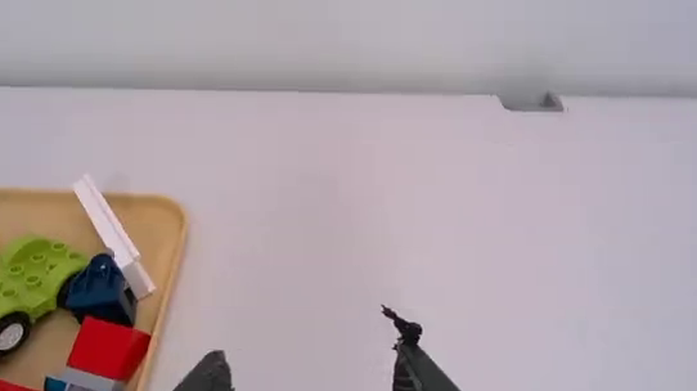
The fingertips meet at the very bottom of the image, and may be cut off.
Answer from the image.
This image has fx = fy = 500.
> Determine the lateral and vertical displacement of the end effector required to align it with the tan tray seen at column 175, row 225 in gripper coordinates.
It's 4.1 inches left and 4.9 inches down.
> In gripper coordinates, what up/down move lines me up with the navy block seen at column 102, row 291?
It's 4.7 inches down.
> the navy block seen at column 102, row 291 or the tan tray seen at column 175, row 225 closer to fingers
The navy block is the closer one.
